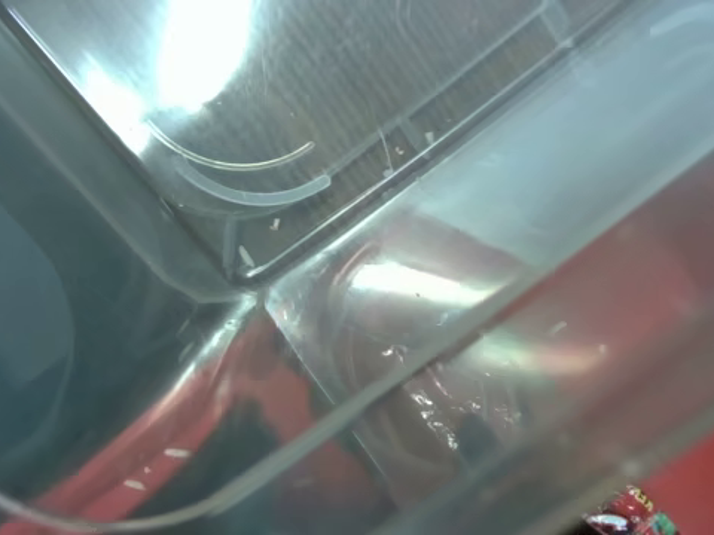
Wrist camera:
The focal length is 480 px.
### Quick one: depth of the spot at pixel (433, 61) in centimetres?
About 12.6 centimeters from the camera.

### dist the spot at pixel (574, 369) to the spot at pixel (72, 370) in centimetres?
That's roughly 13.7 centimeters.

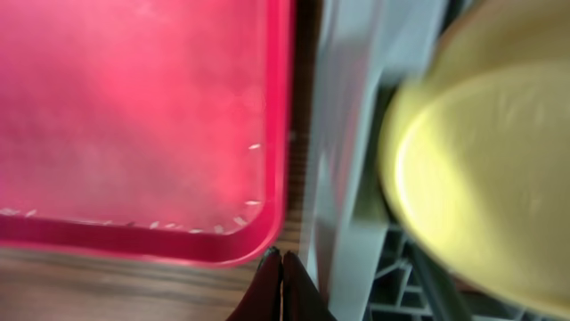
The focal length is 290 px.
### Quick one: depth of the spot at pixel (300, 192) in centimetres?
About 17.0 centimeters from the camera.

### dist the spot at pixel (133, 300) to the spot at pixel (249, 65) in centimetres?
That's roughly 20.8 centimeters.

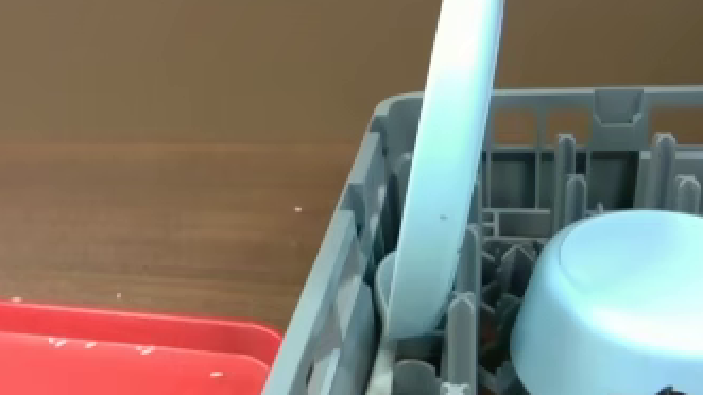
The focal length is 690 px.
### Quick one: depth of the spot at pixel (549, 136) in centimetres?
About 44.5 centimeters from the camera.

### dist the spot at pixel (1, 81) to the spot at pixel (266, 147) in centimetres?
That's roughly 30.1 centimeters.

